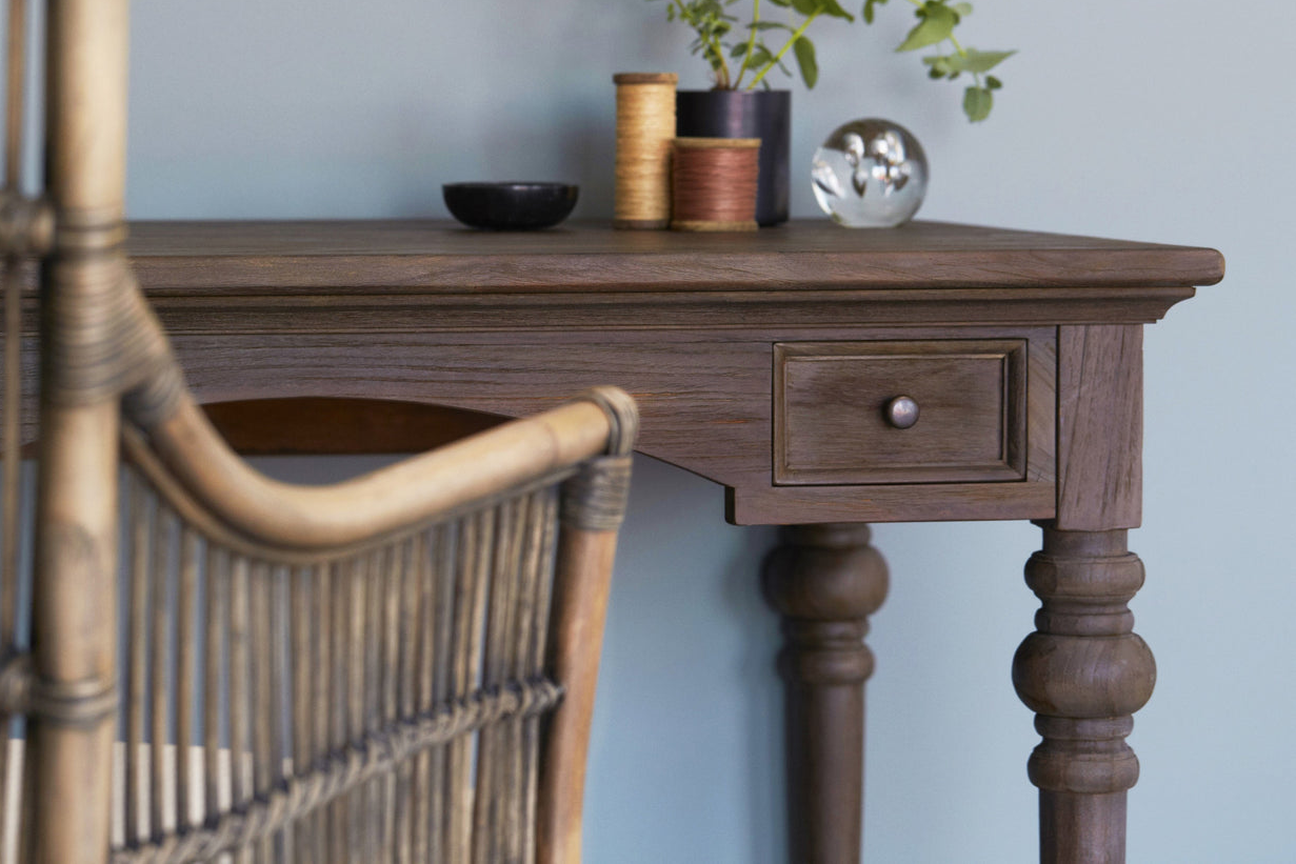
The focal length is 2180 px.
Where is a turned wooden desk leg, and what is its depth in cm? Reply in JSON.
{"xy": [1090, 604], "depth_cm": 164.3}
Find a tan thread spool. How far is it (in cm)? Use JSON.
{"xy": [643, 147], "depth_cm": 191.2}
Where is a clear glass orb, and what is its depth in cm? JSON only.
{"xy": [869, 175], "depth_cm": 190.0}
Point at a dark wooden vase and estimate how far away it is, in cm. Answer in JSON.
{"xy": [748, 125], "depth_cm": 192.3}
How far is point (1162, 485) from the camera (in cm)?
215.1
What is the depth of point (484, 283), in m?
1.56
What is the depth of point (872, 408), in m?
1.62
